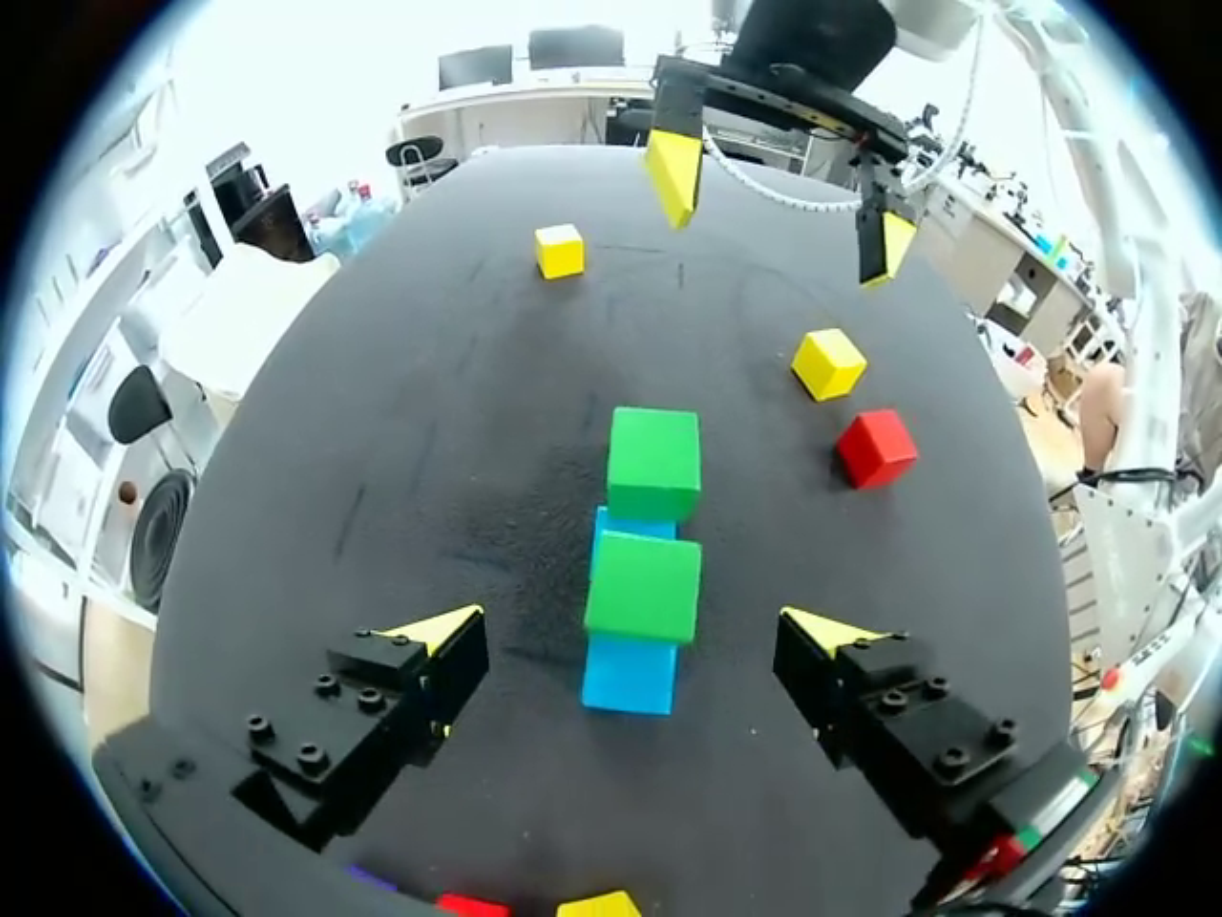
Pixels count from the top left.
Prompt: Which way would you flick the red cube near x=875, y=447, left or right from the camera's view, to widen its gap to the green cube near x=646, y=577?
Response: right

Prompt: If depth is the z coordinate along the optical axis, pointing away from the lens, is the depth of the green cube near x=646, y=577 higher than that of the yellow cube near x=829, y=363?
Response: no

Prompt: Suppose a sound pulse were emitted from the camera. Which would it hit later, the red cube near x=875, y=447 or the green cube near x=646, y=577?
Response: the red cube

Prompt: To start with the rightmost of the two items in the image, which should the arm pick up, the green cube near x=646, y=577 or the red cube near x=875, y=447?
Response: the red cube

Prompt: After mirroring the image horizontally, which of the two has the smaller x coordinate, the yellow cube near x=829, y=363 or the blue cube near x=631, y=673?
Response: the yellow cube

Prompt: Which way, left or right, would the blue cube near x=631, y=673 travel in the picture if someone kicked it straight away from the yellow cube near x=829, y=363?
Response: left

